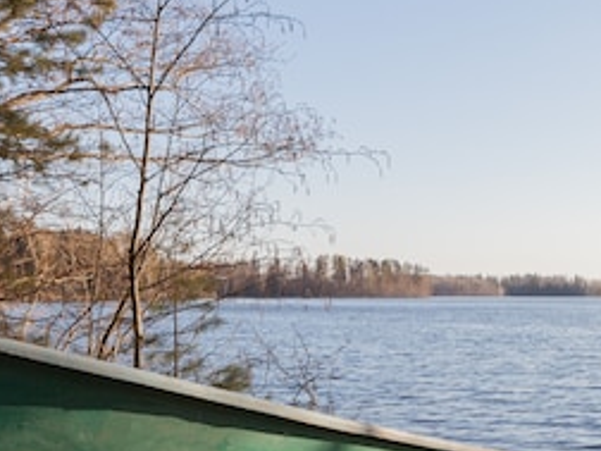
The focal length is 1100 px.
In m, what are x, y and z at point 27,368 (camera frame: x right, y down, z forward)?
(-0.93, 0.50, 3.90)

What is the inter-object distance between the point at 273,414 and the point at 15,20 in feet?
21.3

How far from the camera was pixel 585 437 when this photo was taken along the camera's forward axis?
58.9ft

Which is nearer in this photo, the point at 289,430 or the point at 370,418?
the point at 289,430

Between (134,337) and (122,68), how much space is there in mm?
2289

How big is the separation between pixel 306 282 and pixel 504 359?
32.6m

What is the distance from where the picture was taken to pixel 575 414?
71.4ft

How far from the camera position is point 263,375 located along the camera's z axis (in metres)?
10.6

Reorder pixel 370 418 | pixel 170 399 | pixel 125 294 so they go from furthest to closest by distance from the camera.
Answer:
pixel 370 418 > pixel 125 294 > pixel 170 399

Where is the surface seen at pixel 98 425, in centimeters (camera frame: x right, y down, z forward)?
(-72, 72, 403)

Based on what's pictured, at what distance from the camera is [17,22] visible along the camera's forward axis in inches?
389

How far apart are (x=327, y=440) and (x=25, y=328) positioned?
6.50 metres

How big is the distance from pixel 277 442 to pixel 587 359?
3813 centimetres

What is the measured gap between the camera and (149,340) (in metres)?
10.5

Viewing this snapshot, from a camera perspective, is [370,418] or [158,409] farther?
[370,418]

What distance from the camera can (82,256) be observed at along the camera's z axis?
1047 centimetres

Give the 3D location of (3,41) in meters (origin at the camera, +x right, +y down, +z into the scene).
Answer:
(-2.49, -1.54, 9.91)

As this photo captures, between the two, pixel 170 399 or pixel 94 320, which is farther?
pixel 94 320

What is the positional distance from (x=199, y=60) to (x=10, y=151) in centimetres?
185

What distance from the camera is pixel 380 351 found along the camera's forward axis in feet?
147

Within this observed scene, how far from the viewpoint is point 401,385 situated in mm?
29024

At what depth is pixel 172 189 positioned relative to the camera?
32.0 ft

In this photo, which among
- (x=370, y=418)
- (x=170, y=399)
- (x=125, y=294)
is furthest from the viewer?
(x=370, y=418)
